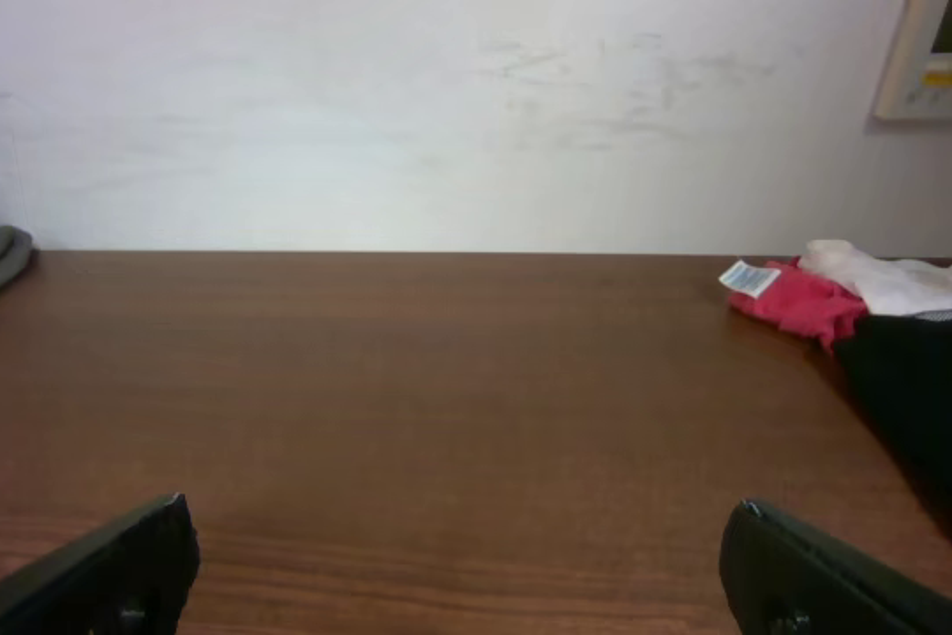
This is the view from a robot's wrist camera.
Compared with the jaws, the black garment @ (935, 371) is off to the right.
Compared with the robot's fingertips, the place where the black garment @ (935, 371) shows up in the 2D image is higher.
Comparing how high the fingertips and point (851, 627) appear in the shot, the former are higher.
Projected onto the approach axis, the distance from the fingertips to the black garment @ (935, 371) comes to 261 mm.
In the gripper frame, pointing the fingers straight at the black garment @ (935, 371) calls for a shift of 318 mm right and 121 mm down.
